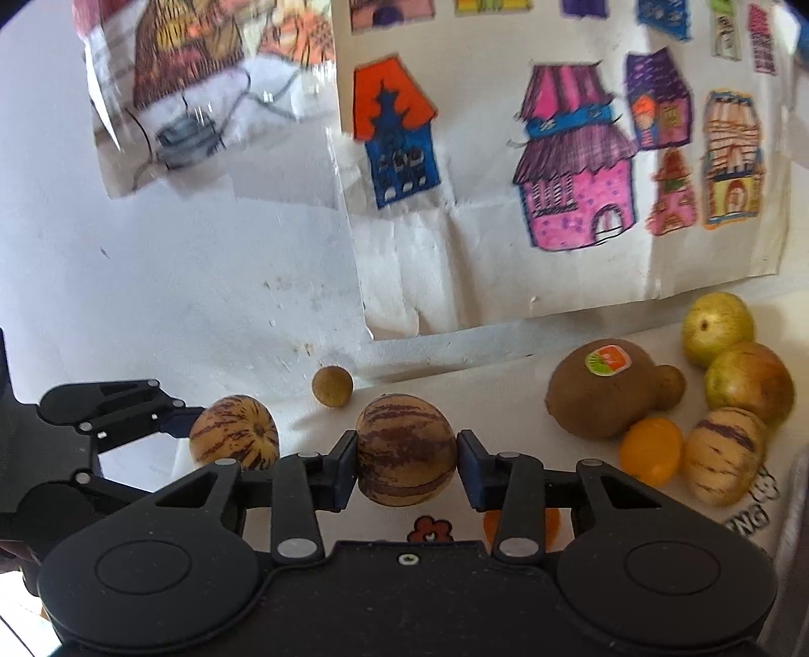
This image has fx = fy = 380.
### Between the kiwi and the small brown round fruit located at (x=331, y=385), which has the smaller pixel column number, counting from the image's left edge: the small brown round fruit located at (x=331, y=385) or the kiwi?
The small brown round fruit.

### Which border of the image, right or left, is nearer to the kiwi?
Right.

